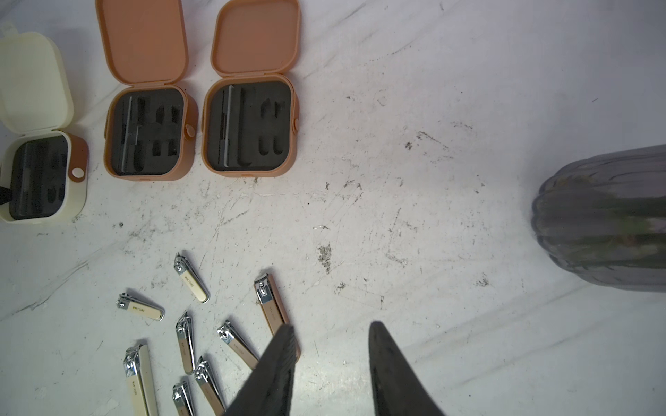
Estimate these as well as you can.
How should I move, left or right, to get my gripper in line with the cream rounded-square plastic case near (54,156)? left
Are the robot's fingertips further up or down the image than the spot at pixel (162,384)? up
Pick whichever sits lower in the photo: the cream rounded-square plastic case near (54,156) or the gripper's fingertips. the gripper's fingertips
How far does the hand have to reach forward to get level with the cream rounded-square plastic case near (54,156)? 229 millimeters
